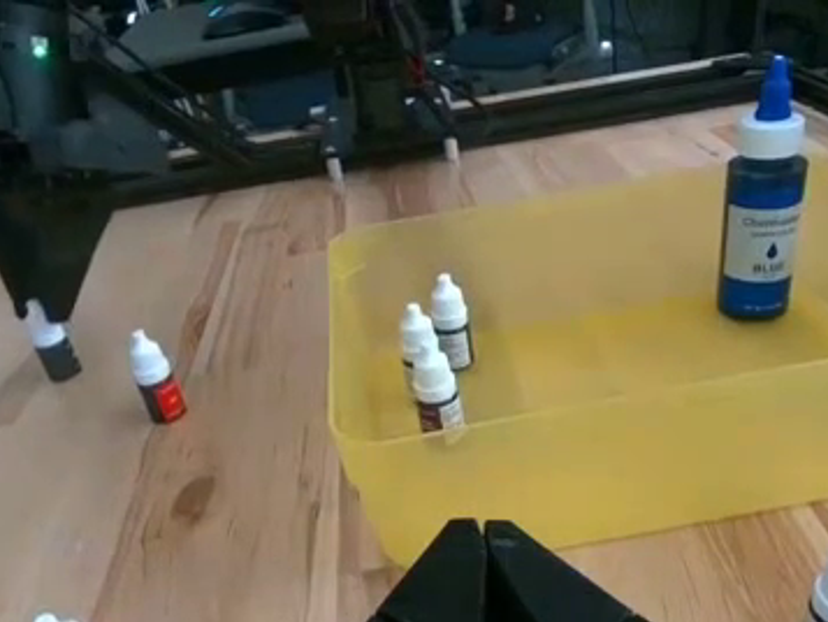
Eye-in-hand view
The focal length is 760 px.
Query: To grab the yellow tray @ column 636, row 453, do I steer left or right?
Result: right
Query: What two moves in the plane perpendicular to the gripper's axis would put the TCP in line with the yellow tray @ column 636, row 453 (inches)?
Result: 2.5 in to the right; 1.7 in down
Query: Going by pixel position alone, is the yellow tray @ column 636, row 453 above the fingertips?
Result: yes
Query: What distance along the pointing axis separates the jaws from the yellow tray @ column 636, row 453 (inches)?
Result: ~5.3 in
